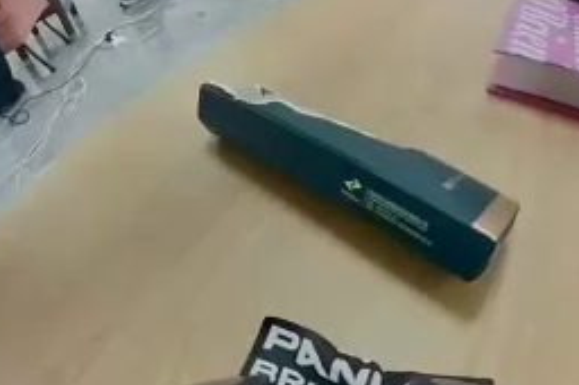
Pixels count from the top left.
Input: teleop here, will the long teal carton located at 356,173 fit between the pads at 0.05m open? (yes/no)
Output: yes
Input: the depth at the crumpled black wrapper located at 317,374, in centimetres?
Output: 11.9cm
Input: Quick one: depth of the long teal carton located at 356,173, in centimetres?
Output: 13.4cm
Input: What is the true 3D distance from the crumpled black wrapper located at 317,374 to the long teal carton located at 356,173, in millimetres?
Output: 78mm
